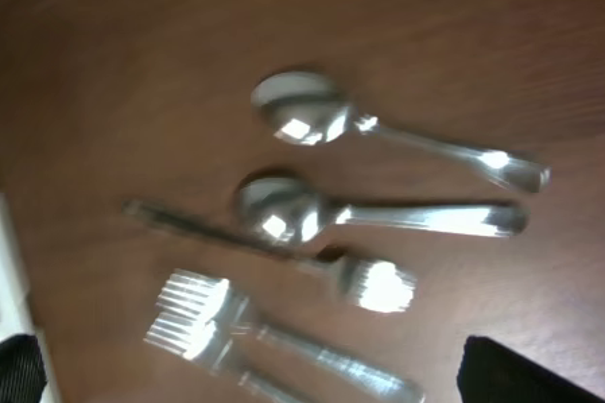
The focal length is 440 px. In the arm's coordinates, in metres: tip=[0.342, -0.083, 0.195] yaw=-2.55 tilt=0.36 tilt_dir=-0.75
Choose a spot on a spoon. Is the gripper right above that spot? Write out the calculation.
Spoon: pixel (284, 212)
Spot straight below the gripper: (274, 225)
Offset right in the picture ≈ 0.006 m
Offset up in the picture ≈ 0.009 m
Picture right, in the arm's axes = (cos(yaw), sin(yaw)) = (cos(-2.55), sin(-2.55)) = (-0.830, -0.558)
Picture up, in the arm's axes = (-sin(yaw), cos(yaw)) = (0.558, -0.830)
Move = offset right × picture right + offset up × picture up = 0.006 × (-0.830, -0.558) + 0.009 × (0.558, -0.830) = (0.000, -0.011) m
Goal = tip + move = (0.342, -0.083) + (0.000, -0.011) = (0.342, -0.094) m
Length of the move = √(0.000² + (-0.011)²) = 0.011 m
Lined up (within 0.02 m)? 0.011 < 0.02, so yes
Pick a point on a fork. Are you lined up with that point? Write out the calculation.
Fork: pixel (198, 297)
Spot straight below the gripper: (274, 225)
Offset right in the picture ≈ -0.053 m
Offset up in the picture ≈ -0.051 m
Picture right, in the arm's axes = (cos(yaw), sin(yaw)) = (cos(-2.55), sin(-2.55)) = (-0.830, -0.558)
Picture up, in the arm's axes = (-sin(yaw), cos(yaw)) = (0.558, -0.830)
Move = offset right × picture right + offset up × picture up = -0.053 × (-0.830, -0.558) + (-0.051) × (0.558, -0.830) = (0.016, 0.072) m
Goal = tip + move = (0.342, -0.083) + (0.016, 0.072) = (0.358, -0.011) m
Length of the move = √(0.016² + 0.072²) = 0.074 m
Lined up (within 0.02 m)? 0.074 ≥ 0.02, so no
